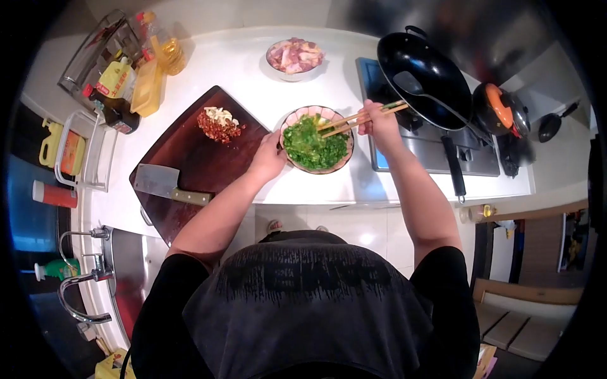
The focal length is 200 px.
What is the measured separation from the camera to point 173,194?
15.57 inches

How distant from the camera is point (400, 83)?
46.7 centimetres

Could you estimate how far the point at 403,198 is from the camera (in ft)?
1.035

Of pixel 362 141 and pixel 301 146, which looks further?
pixel 362 141

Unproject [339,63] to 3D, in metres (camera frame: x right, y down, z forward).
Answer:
(0.109, -0.395, 0.550)

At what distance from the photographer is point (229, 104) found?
467 millimetres

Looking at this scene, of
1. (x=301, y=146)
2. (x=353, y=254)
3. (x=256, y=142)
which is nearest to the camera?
(x=353, y=254)

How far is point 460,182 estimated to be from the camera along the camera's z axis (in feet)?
1.028

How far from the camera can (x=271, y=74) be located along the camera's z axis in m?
0.514

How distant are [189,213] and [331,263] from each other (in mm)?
354

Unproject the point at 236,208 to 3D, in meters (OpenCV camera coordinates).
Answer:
(-0.117, 0.043, 0.310)

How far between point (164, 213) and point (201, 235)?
0.234 metres

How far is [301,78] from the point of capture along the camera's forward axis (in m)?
0.531

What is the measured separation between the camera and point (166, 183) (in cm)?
40.3

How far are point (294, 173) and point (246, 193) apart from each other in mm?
173

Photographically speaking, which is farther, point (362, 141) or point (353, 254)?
point (362, 141)

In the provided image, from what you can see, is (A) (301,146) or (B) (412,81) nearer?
(A) (301,146)

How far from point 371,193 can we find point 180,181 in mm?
490

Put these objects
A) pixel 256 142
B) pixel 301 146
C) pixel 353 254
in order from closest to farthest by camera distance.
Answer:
1. pixel 353 254
2. pixel 301 146
3. pixel 256 142

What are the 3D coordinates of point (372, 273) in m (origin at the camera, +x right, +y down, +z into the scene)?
(0.077, 0.106, 0.201)

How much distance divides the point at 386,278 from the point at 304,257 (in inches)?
4.17

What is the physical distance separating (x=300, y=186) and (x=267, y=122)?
193 mm

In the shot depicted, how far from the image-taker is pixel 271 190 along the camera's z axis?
0.468 metres
